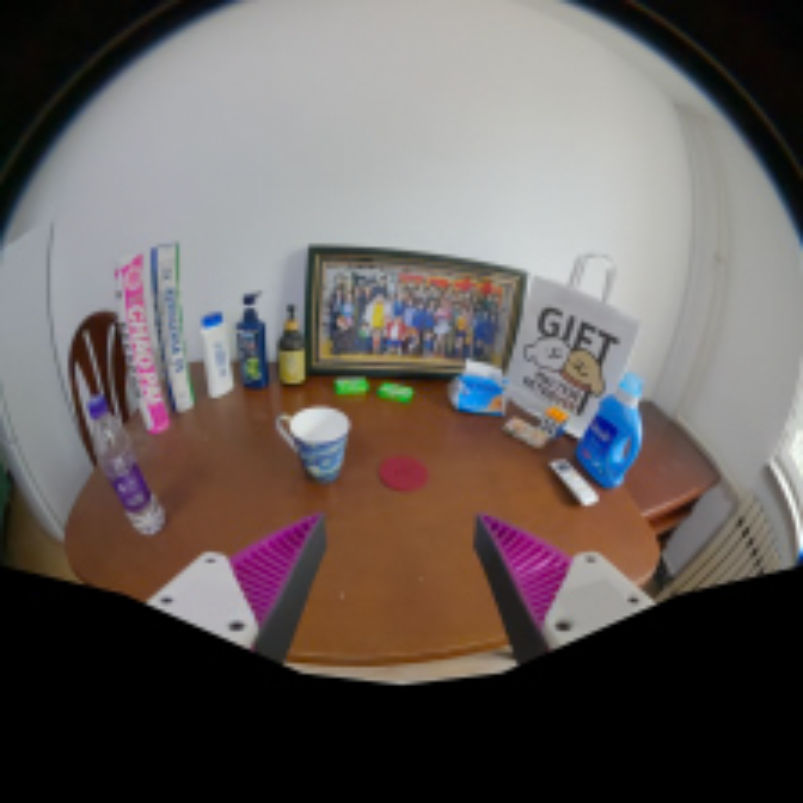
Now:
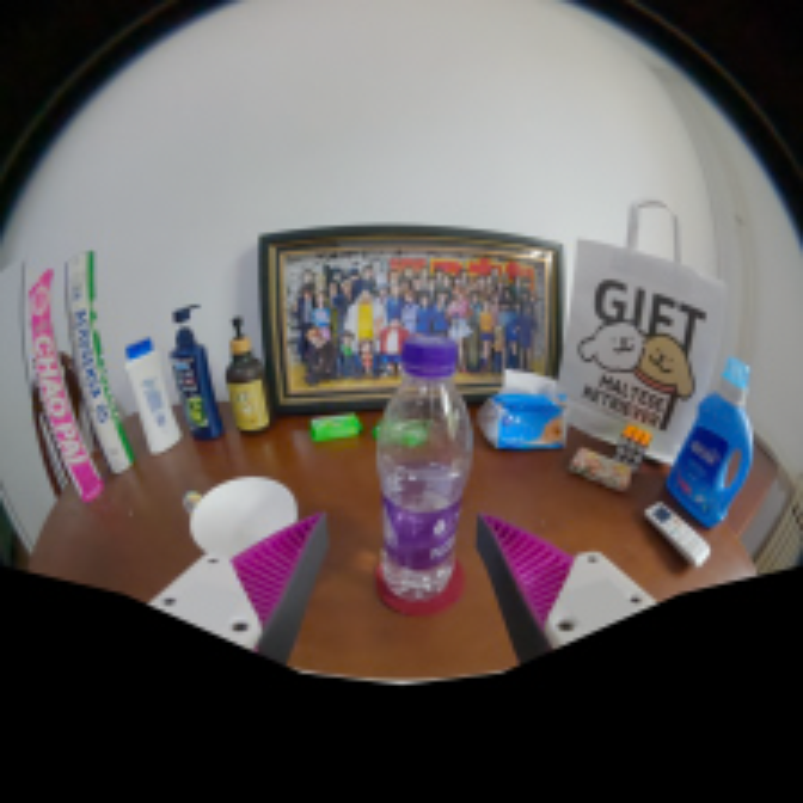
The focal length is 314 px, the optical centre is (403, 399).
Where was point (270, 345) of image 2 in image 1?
[309, 325]
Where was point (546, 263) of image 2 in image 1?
[513, 284]
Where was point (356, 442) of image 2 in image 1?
[364, 397]
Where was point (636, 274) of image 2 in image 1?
[571, 305]
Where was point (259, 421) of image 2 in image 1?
[299, 378]
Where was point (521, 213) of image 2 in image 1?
[501, 243]
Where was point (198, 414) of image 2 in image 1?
[254, 370]
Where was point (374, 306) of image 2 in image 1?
[385, 306]
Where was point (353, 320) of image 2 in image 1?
[369, 314]
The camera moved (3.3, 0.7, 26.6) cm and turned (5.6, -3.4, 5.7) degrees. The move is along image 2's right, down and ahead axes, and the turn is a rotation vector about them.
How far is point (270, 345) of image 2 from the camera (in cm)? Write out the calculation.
Same point in image 1: (309, 325)
Lens distortion: too large to triangulate
Depth by eye ≈ 52.7 cm
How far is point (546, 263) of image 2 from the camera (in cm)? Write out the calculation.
Same point in image 1: (513, 284)
Lens distortion: too large to triangulate
Depth by eye ≈ 56.5 cm
